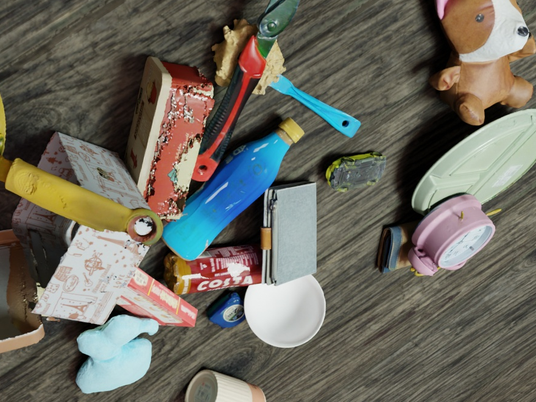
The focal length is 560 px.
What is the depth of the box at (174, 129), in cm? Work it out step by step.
Opposite edges: (196, 68), (159, 216)
Actual size ≈ 17.1 cm
Size in pixels = √((196 - 159)² + (216 - 68)²) = 153 px
Depth = focal length · actual size / size in pixels = 560 · 17.1 / 153 = 62.6 cm
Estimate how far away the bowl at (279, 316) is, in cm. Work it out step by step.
Opposite edges: (244, 309), (326, 309)
Actual size ≈ 12.3 cm
Size in pixels = 326 - 244 = 82 px
Depth = focal length · actual size / size in pixels = 560 · 12.3 / 82 = 84.0 cm
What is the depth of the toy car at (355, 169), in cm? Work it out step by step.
Opposite edges: (325, 177), (386, 162)
Actual size ≈ 8.8 cm
Size in pixels = √((386 - 325)² + (177 - 162)²) = 63 px
Depth = focal length · actual size / size in pixels = 560 · 8.8 / 63 = 78.2 cm
